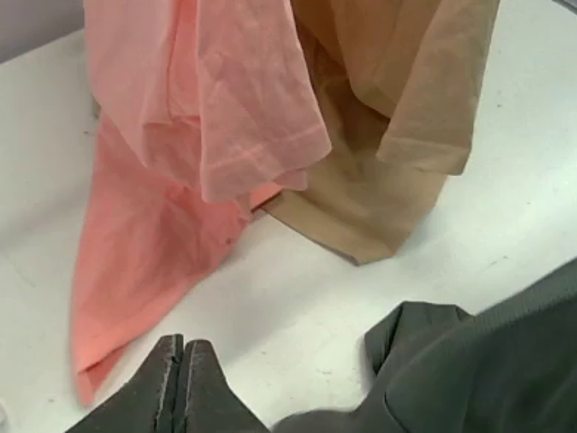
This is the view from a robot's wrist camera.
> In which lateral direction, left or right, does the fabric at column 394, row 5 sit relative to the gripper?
Right
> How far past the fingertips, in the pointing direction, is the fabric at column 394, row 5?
Approximately 36.4 cm
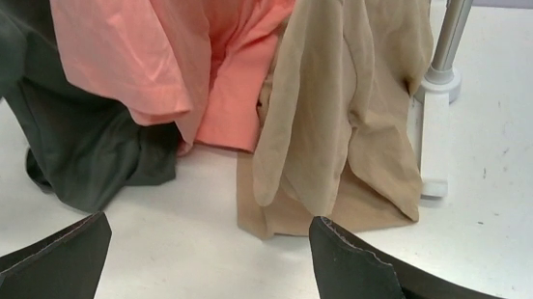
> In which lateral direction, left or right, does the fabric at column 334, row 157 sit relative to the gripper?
Right
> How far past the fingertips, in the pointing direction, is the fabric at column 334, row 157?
Approximately 13.5 cm
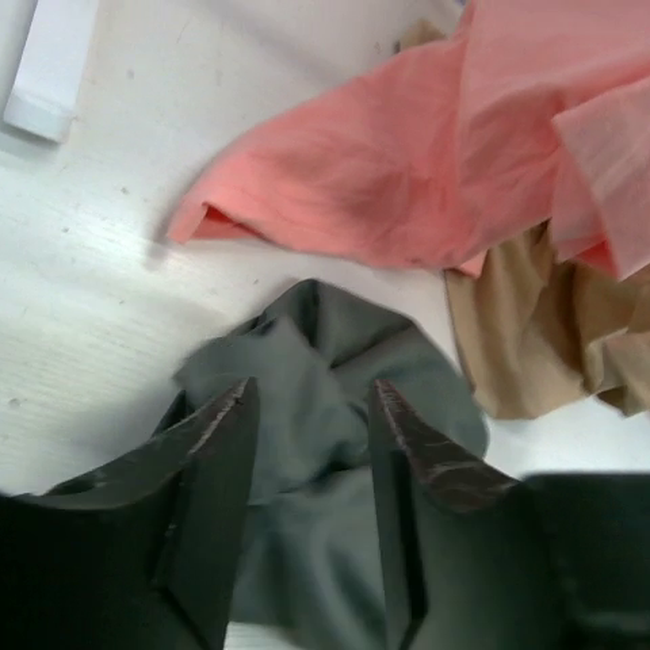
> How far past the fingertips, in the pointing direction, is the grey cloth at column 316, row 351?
Approximately 10.3 cm
